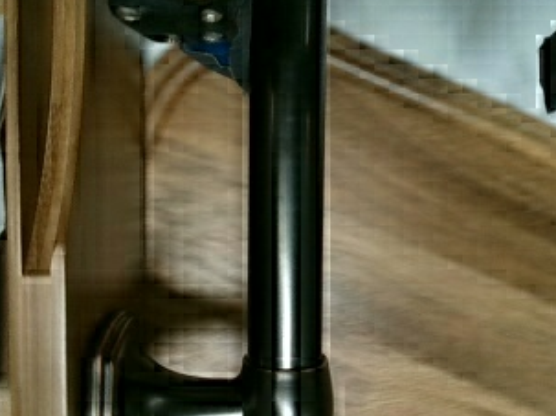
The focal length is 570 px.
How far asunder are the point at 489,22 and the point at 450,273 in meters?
0.102

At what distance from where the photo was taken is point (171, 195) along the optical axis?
0.717ft

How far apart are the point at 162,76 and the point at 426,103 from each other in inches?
4.06

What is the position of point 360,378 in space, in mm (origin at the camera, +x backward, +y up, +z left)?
(-226, -68, -33)

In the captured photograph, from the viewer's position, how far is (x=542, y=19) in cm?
22.8

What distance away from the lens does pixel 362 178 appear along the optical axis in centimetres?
22.3

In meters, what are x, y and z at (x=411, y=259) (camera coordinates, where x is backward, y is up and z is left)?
(-0.225, -0.021, -0.054)

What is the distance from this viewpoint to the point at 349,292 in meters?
0.224

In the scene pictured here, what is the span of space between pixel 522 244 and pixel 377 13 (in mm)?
109

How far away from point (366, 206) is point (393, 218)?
1.2 cm

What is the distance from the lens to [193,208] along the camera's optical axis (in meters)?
0.219

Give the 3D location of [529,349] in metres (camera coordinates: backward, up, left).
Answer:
(-0.230, -0.058, -0.102)

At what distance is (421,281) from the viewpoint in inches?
8.90

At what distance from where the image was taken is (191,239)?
8.65 inches

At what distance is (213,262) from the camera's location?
8.69 inches

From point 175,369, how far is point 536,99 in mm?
180

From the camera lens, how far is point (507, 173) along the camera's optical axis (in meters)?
0.226
